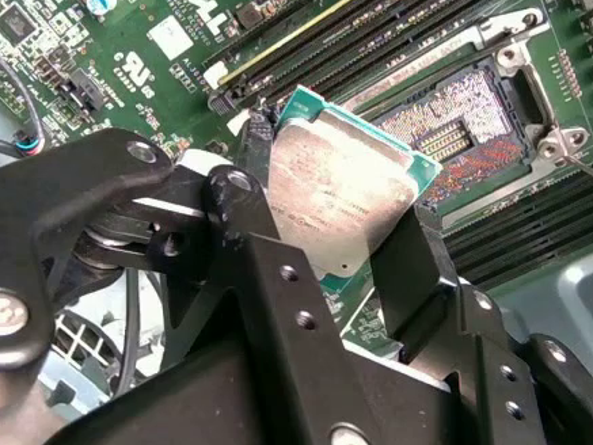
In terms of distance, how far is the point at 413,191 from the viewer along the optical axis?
14.4 cm

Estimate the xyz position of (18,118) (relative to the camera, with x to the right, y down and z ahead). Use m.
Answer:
(-0.119, -0.044, 0.227)

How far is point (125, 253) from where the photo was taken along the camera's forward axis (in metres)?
0.109

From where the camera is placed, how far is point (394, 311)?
0.134 metres

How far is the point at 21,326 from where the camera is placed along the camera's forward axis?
0.063m

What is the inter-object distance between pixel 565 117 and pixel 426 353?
151mm

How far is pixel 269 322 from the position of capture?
0.078 metres

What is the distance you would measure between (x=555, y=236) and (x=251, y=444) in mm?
223

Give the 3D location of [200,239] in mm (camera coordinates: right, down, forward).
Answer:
(-20, 4, 113)

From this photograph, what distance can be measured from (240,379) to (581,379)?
0.072 metres

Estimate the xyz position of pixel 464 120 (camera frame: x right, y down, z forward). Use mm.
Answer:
(68, -41, 215)

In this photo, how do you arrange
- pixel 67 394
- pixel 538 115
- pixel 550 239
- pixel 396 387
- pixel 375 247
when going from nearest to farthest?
1. pixel 396 387
2. pixel 375 247
3. pixel 67 394
4. pixel 538 115
5. pixel 550 239

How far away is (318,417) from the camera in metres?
0.066

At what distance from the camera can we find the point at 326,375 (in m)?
0.073

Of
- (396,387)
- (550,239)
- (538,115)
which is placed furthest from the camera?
(550,239)

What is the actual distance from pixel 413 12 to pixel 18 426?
17.9 cm

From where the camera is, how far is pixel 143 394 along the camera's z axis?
0.067 meters

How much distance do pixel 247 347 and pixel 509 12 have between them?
0.560 ft

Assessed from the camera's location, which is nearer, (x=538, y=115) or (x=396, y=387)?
(x=396, y=387)

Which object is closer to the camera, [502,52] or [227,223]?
[227,223]

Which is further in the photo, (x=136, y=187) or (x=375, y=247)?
(x=375, y=247)

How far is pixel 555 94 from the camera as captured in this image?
21.1cm

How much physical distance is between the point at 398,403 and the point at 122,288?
0.227m
